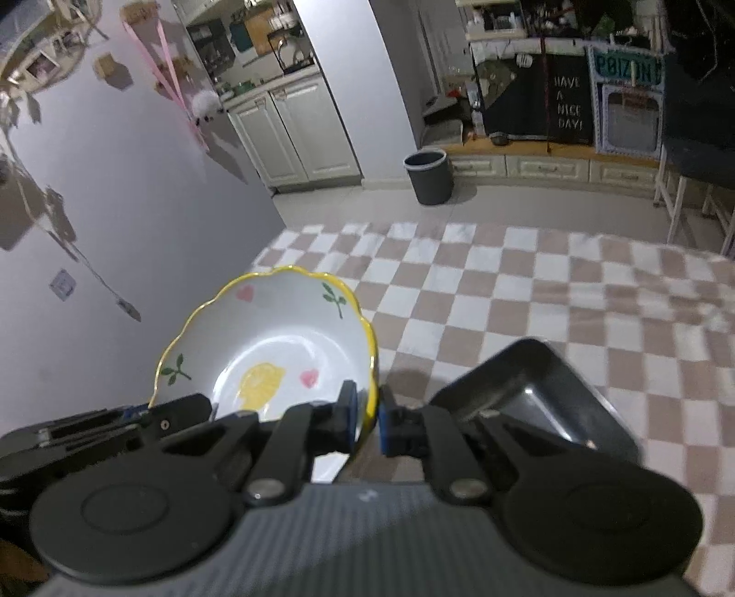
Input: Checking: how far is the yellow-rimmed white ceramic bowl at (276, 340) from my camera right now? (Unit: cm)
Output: Roughly 19.3 centimetres
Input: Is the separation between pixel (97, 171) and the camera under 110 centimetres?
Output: Yes
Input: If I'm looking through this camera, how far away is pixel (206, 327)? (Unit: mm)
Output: Roughly 190 millimetres
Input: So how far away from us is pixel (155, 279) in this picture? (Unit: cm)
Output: Roughly 76.5 centimetres
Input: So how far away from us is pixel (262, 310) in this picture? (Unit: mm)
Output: Roughly 194 millimetres
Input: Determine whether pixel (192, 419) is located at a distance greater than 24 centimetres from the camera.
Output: No
